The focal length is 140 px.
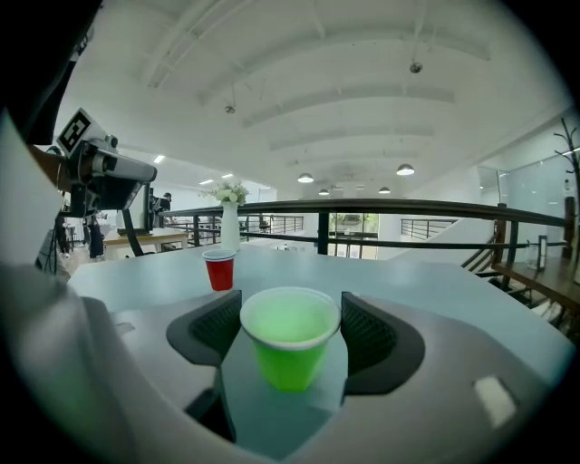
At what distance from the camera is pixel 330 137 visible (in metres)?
3.890

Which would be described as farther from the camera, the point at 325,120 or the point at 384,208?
the point at 325,120

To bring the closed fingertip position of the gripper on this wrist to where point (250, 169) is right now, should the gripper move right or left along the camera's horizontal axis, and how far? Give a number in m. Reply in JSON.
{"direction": "left", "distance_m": 1.399}

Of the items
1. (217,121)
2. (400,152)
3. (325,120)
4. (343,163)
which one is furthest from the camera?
(343,163)

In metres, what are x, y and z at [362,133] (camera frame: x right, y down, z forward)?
(2.240, -2.949, 3.557)

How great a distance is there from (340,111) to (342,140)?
120.1cm

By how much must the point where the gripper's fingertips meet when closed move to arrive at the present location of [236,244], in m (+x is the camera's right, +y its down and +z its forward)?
(-0.260, 0.032, 0.545)

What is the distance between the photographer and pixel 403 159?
4033mm

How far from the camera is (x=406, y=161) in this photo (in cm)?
404.1

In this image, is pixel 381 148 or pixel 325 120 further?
pixel 381 148

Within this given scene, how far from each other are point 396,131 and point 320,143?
2.525 metres

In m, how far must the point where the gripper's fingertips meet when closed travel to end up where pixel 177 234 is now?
1.489

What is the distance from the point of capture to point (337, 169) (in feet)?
18.048

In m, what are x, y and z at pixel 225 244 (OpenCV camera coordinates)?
(-0.321, 0.084, 0.631)

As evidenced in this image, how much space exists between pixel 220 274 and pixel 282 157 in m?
5.710

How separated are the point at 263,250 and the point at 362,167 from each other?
19.652 ft

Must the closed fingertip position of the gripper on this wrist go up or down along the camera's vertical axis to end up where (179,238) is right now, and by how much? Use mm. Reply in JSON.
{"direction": "down", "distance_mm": 62}

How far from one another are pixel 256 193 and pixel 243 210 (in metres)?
5.797

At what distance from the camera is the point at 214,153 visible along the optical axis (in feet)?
10.410

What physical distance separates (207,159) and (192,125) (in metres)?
0.926

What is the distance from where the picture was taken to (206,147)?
2.909 m

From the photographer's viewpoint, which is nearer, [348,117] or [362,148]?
[348,117]

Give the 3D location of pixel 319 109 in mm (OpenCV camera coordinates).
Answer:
(736, -3049, 2869)

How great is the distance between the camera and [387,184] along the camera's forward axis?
18.102ft

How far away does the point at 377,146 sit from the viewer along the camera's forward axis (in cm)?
389.3

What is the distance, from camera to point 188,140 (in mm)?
2468

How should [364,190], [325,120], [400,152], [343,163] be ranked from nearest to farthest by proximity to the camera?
[325,120] → [400,152] → [343,163] → [364,190]
